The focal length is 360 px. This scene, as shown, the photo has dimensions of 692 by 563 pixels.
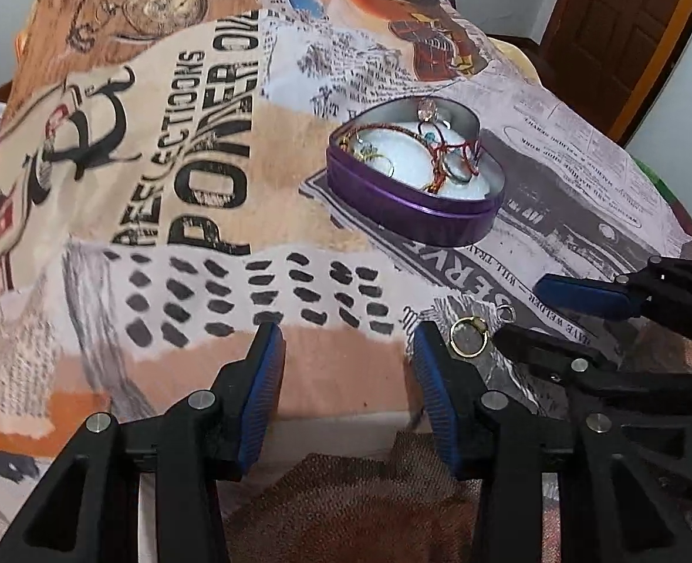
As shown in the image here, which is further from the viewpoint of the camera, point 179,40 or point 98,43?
point 98,43

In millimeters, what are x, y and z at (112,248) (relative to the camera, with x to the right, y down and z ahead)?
(-102, -12, 135)

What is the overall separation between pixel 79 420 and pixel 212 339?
0.060 meters

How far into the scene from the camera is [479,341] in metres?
0.159

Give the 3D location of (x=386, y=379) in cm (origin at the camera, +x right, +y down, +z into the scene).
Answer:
(1.6, 3.9, 13.9)

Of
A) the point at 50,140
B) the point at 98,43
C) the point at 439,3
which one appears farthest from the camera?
the point at 439,3

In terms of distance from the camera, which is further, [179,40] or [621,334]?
[179,40]

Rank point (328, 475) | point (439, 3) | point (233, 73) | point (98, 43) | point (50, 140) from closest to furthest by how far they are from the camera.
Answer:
point (328, 475) < point (50, 140) < point (233, 73) < point (98, 43) < point (439, 3)

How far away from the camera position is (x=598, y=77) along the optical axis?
1.314 metres

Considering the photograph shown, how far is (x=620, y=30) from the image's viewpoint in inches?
41.31

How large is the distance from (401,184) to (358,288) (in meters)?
0.054

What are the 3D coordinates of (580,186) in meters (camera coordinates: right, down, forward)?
(0.174, -0.066, 0.219)

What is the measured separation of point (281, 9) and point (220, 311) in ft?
1.825

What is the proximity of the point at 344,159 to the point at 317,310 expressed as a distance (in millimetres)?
84

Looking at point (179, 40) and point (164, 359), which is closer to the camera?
point (164, 359)

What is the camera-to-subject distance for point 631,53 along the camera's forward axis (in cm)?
106.1

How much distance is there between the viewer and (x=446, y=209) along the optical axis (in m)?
0.170

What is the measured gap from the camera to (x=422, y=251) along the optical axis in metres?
0.187

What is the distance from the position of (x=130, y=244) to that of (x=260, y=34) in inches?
9.42

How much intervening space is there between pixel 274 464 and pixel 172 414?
0.133 ft

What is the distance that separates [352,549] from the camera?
0.295ft

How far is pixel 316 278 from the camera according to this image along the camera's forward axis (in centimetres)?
16.1

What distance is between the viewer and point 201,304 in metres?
0.139
